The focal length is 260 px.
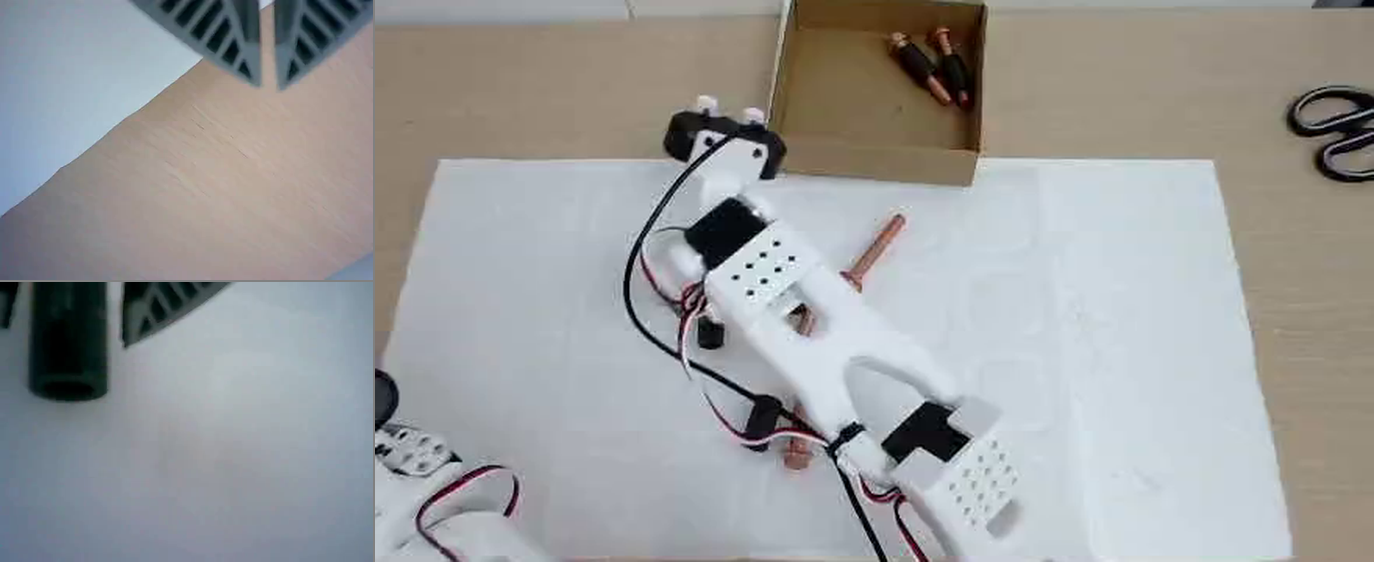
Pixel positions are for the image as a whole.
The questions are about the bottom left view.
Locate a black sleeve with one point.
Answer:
(69, 340)

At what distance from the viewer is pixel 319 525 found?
0.553ft
